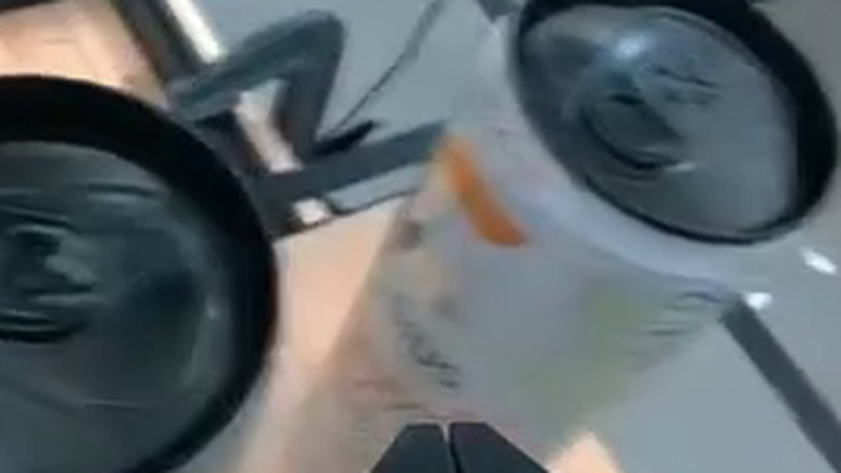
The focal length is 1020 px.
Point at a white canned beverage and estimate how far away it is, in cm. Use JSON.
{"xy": [637, 149], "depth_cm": 14.5}
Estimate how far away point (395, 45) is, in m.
1.735
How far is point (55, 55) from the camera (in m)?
0.505
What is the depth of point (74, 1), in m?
0.524
